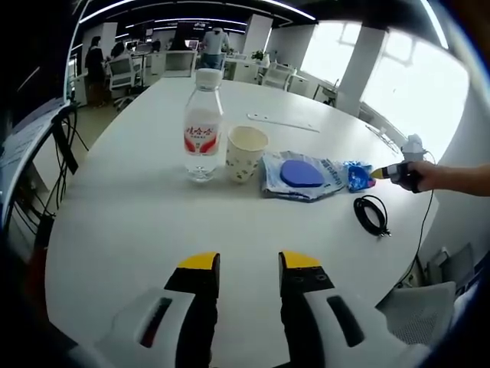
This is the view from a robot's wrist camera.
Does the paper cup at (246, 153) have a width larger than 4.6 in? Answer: No.
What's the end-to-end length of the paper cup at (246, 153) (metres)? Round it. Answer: Somewhere around 0.10 m.
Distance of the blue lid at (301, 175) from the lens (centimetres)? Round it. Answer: The depth is 32 cm.
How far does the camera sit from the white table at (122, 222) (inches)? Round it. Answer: That's 7 in.
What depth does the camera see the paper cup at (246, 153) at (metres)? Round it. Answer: About 0.23 m from the camera.
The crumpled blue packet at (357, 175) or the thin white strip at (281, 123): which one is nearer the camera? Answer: The crumpled blue packet, by the look of it.
